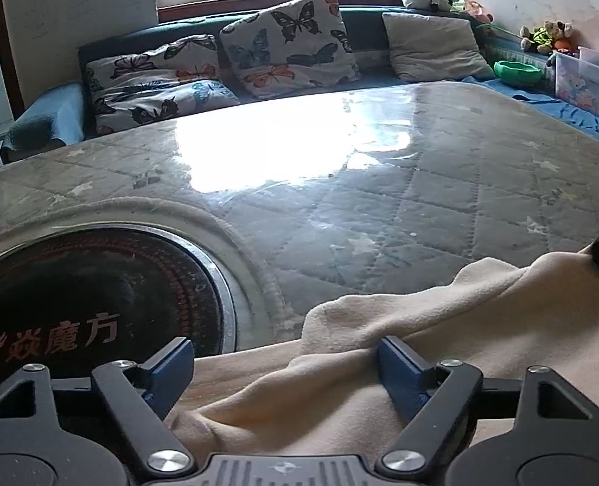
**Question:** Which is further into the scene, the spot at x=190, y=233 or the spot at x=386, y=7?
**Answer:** The spot at x=386, y=7.

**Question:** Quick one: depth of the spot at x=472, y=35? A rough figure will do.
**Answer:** 2.0 m.

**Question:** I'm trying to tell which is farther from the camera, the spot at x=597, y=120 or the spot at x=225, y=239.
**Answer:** The spot at x=597, y=120.

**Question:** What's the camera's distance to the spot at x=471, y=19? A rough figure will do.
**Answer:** 2.1 m.

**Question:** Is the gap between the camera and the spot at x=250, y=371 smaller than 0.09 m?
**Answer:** No.

